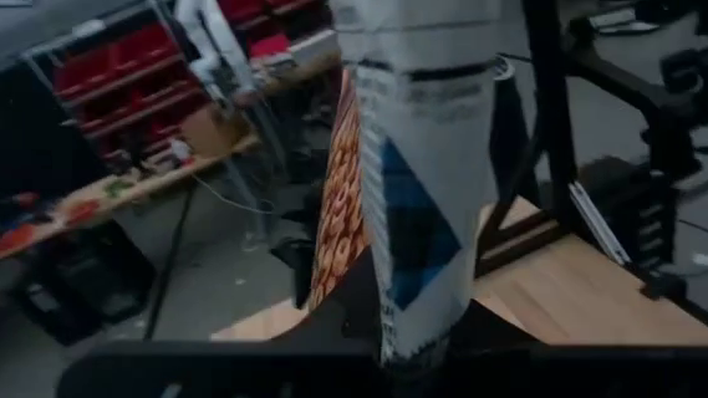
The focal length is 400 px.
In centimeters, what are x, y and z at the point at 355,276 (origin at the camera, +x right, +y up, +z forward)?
(0.0, -1.6, 8.4)

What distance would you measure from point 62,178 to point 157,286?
1.613 meters

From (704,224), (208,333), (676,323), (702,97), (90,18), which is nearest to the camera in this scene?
(676,323)

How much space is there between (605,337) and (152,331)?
2519 mm

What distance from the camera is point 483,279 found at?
0.748 meters

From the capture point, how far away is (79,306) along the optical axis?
8.580ft

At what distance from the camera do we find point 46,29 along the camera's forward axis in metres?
3.980

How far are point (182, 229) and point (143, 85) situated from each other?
135.7 centimetres

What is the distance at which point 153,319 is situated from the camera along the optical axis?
2.534 m

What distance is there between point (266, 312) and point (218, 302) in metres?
1.717

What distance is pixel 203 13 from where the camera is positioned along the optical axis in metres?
2.211

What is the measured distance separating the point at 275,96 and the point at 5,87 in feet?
8.658

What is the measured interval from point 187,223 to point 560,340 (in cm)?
345.0

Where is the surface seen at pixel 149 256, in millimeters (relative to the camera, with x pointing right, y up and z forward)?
(-1663, -471, 3269)

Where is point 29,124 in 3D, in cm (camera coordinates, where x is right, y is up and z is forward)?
(-288.5, 65.9, 353.7)

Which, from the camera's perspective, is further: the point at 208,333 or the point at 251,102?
the point at 251,102

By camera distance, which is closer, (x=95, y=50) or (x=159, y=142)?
(x=159, y=142)

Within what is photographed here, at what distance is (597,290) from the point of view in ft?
2.107

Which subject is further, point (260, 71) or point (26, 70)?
point (26, 70)

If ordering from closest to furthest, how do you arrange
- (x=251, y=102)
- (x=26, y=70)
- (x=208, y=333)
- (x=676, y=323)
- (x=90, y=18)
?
1. (x=676, y=323)
2. (x=208, y=333)
3. (x=251, y=102)
4. (x=26, y=70)
5. (x=90, y=18)

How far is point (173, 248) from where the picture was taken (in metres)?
3.245

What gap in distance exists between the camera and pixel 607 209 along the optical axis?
0.753 meters

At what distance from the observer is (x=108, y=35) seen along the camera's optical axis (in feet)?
12.539
